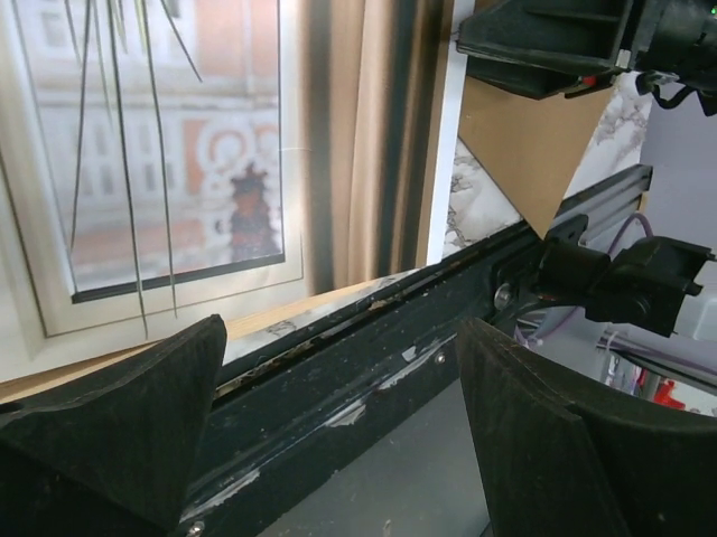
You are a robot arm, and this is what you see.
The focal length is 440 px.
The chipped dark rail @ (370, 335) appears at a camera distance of 0.341 metres.
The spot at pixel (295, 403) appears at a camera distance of 0.310 metres.
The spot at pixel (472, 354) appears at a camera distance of 0.130 metres.
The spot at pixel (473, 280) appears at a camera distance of 0.417 metres.
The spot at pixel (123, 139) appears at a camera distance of 0.187 metres.
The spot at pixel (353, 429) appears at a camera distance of 0.357 metres.
